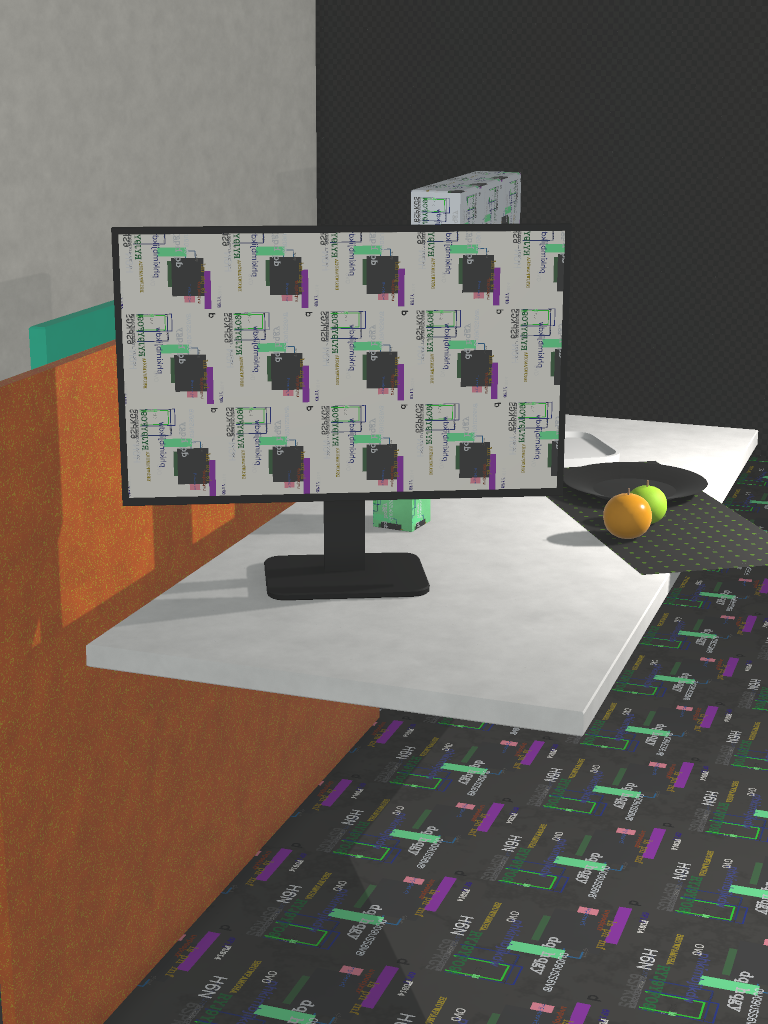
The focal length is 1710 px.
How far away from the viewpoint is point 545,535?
2.565 metres

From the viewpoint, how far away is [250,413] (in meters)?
2.283

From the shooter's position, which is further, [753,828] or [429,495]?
[753,828]

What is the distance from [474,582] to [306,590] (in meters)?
0.237

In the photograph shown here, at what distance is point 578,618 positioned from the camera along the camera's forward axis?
7.268 ft

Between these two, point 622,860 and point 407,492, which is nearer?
point 407,492

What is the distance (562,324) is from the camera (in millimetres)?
2291

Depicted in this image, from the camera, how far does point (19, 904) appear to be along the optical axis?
7.500 ft

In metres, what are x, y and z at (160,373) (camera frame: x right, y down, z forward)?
(-0.295, -0.183, 2.256)

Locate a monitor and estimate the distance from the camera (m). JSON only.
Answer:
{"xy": [341, 376], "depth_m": 2.281}

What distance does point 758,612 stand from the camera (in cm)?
431.7

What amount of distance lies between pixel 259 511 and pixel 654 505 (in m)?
0.711

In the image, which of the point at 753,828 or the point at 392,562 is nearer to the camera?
the point at 392,562

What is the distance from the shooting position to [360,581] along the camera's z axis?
91.52 inches

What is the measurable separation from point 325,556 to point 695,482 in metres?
0.744

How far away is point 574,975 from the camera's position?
268.9 centimetres

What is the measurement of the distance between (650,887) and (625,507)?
0.799 meters

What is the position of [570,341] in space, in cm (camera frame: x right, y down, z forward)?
(66.3, -60.6, 608.2)
